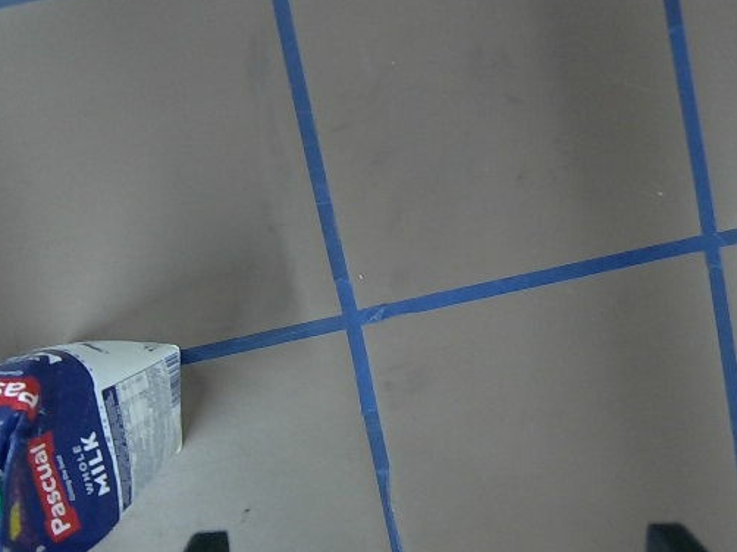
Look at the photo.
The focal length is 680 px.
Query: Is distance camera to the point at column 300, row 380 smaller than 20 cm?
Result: no
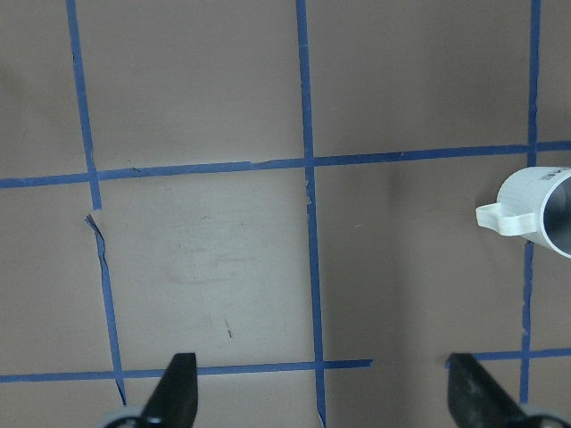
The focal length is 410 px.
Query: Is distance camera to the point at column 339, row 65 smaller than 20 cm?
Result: no
